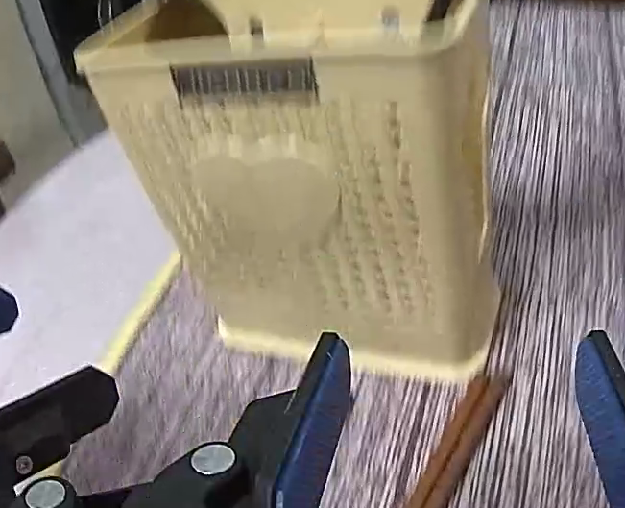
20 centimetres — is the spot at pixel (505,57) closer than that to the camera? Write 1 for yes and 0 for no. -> 0
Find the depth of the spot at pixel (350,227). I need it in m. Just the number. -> 0.199
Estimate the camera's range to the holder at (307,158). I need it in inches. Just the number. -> 7.2
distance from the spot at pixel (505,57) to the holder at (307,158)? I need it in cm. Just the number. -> 32.7
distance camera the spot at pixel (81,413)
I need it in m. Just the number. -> 0.153
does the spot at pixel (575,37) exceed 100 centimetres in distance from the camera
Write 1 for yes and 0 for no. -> 0
